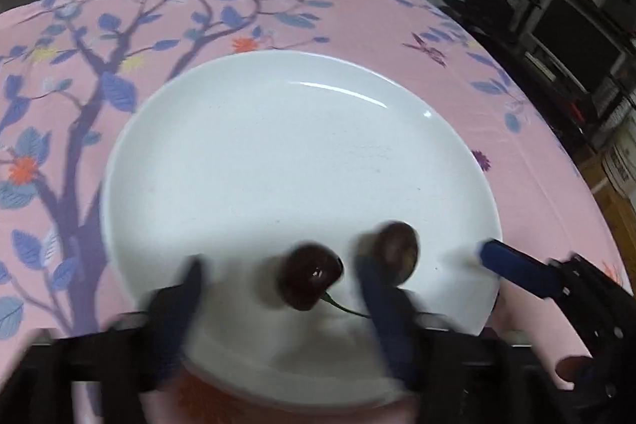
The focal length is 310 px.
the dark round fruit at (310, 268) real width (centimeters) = 3
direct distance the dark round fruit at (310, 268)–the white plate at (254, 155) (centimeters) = 10
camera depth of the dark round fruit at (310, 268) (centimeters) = 13
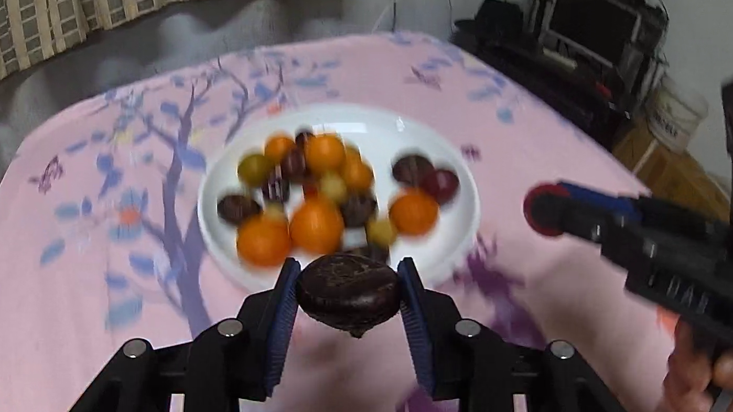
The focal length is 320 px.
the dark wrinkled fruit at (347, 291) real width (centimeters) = 4
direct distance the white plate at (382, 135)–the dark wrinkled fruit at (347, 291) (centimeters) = 29
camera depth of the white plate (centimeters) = 37
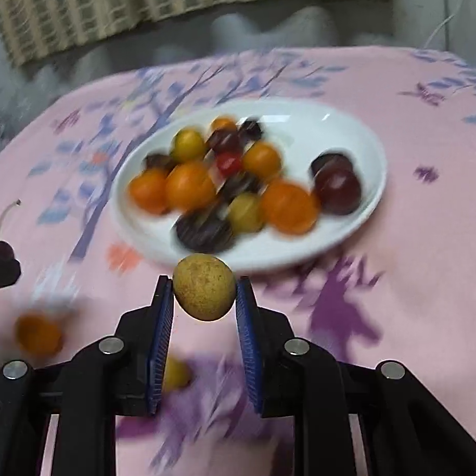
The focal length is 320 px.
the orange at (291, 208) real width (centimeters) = 4
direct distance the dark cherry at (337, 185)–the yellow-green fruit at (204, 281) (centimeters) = 15
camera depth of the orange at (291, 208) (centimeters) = 23
